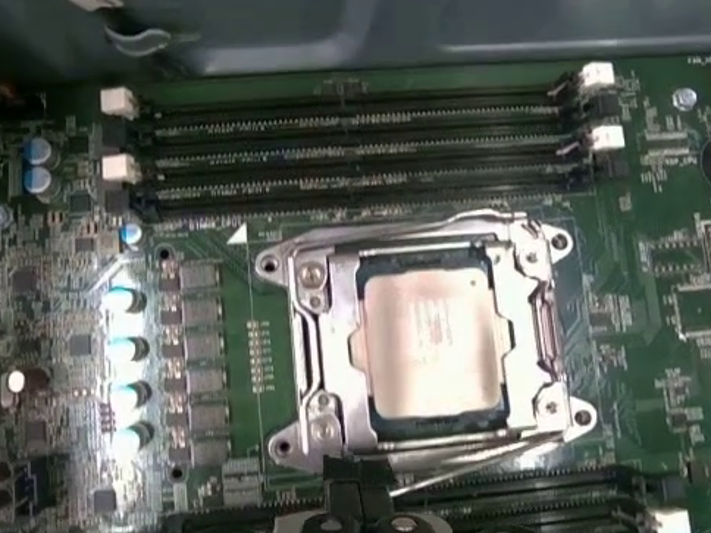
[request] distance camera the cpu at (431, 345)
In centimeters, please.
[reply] Roughly 18 cm from the viewpoint.
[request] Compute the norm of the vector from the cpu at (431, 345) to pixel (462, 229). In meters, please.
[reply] Roughly 0.04 m.
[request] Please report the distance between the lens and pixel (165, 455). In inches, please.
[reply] Roughly 7 in.
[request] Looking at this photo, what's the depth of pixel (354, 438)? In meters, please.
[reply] Close to 0.17 m.
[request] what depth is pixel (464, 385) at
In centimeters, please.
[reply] Maybe 18 cm.
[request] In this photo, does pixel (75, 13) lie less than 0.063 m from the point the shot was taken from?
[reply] Nope.
